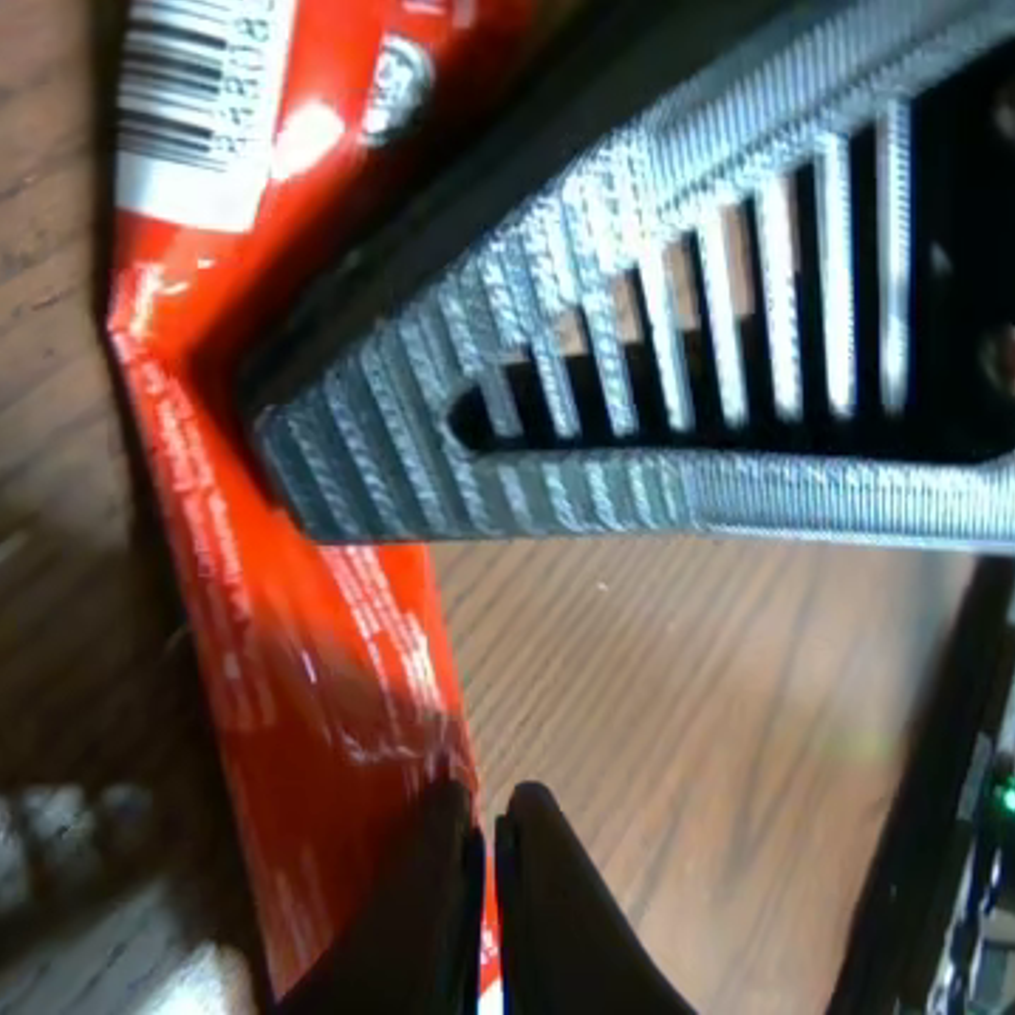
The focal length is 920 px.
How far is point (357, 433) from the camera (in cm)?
7.3
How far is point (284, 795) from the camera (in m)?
0.088
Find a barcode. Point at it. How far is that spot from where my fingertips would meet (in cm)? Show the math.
Where the fingertips would meet: pixel (467, 831), depth ≈ 9.5 cm
Barcode: pixel (207, 40), depth ≈ 6.5 cm
Ahead = object depth - fingertip depth = 6.5 - 9.5 = -3.0 cm
Right of the fingertips ≈ -1.8 cm
Down from the fingertips ≈ -6.7 cm
Total distance = √(ahead² + right² + down²) = √((-3.0)² + (-1.8)² + (-6.7)²) = 7.6 cm
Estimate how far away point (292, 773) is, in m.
0.088
